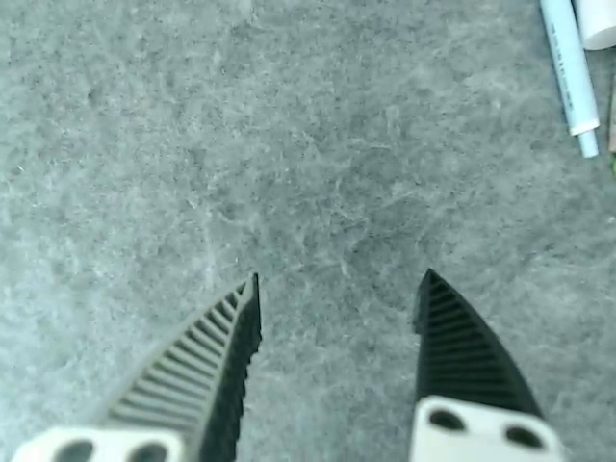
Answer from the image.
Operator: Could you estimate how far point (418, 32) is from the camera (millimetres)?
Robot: 185
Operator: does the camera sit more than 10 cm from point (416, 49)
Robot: yes
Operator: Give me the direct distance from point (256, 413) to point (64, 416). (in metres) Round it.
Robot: 0.07
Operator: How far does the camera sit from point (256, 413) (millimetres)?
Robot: 163
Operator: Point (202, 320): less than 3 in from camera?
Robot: no
